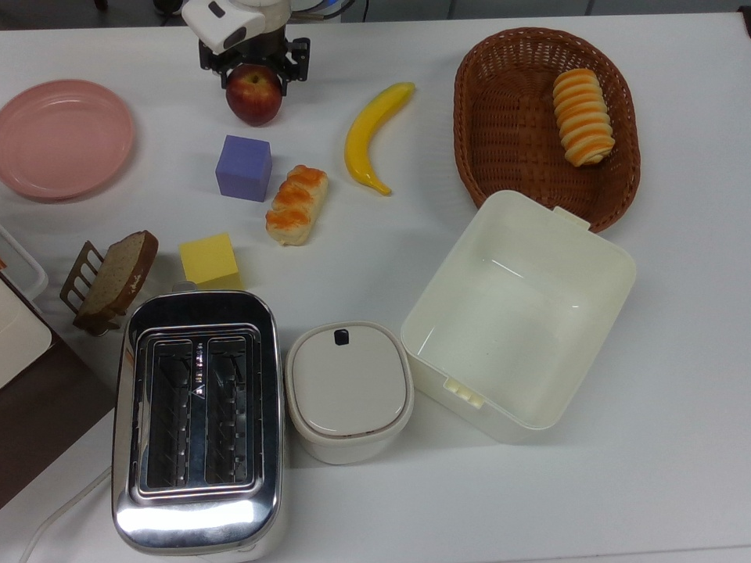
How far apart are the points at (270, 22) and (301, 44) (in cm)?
10.5
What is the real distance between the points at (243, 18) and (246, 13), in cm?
0.6
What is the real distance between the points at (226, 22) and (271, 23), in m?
0.056
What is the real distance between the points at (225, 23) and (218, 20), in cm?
0.9
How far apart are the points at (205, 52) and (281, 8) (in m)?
0.158
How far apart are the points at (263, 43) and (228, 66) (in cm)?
9.4
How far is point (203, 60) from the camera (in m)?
0.923
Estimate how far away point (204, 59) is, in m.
0.923
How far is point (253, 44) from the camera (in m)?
0.850
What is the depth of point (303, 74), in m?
0.944
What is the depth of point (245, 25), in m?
0.788
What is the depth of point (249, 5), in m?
0.776
